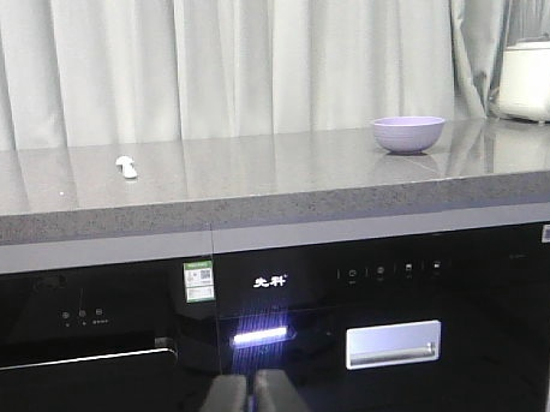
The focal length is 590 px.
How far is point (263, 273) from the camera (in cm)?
93.0
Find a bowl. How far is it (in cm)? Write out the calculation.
Pixel: (405, 135)
Edge pixels: (374, 135), (440, 135)
Size in the image = 440 - 374 = 66 px
Actual size ≈ 11.6 cm
Distance = focal length · actual size / size in the image = 590 · 11.6 / 66 = 103.7 cm
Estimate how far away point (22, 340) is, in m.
0.904
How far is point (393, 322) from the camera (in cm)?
99.3
